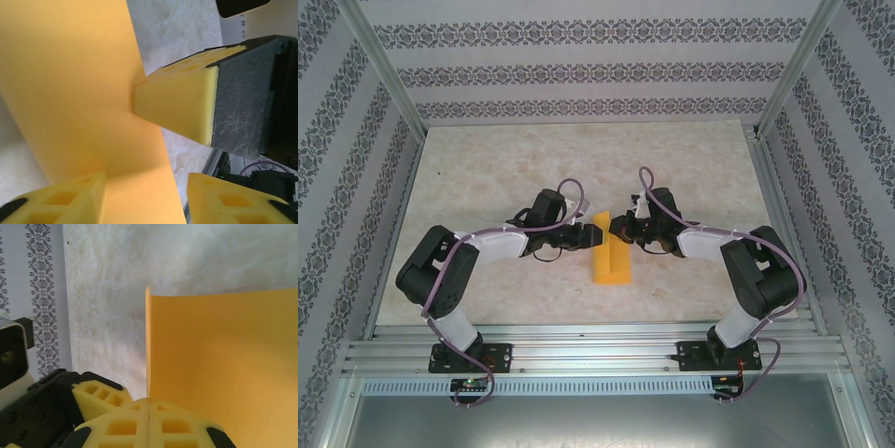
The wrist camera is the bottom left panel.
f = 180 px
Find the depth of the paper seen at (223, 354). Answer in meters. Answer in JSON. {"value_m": 0.131}
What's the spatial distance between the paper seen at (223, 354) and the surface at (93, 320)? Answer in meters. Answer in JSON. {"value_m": 0.317}
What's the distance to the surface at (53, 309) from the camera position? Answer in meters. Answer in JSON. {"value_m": 0.619}
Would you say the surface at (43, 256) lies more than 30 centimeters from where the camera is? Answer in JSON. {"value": true}
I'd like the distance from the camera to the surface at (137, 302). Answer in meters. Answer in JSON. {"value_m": 0.234}
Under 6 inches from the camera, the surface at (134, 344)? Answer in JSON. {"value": false}
